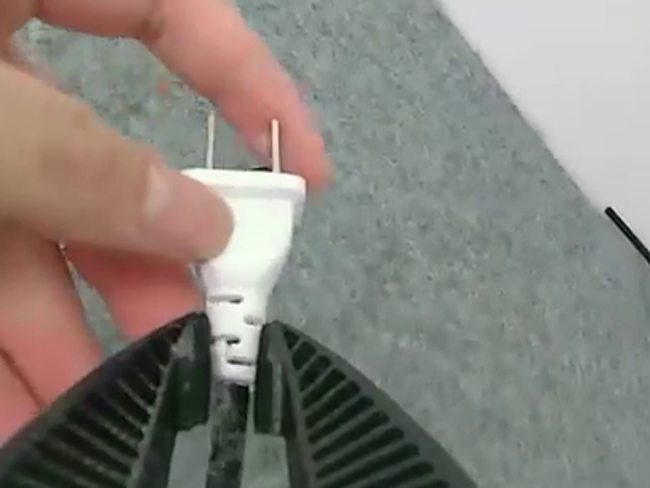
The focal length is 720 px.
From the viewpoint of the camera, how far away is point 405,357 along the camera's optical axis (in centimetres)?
41.9

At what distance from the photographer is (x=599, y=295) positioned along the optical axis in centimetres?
51.7

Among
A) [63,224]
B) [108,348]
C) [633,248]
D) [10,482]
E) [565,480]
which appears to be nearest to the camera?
[10,482]

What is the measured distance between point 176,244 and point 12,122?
3.9 centimetres

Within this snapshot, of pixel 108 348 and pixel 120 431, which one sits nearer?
pixel 120 431

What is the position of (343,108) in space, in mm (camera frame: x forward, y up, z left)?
(460, 87, -12)

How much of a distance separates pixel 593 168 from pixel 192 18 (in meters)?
0.458

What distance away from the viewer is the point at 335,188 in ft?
1.424

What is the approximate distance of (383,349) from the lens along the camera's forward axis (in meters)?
0.413

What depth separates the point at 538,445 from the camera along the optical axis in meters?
0.443

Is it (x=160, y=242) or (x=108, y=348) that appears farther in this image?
(x=108, y=348)

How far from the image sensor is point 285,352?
123 millimetres

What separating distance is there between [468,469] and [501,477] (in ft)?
0.075

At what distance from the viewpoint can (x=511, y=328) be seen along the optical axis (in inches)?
18.34

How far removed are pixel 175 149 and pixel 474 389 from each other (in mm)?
223

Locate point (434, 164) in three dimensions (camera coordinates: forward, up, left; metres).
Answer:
(0.483, 0.053, -0.073)

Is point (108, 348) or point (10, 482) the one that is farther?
point (108, 348)

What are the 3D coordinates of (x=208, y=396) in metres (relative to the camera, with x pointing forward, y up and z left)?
(0.127, -0.027, 0.020)

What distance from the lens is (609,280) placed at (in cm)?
52.7

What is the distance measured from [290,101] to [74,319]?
6.7 centimetres

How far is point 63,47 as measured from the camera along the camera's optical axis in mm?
376

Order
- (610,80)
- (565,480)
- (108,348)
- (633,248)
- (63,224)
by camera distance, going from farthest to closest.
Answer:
1. (633,248)
2. (610,80)
3. (565,480)
4. (108,348)
5. (63,224)

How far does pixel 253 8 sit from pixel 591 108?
0.826 feet
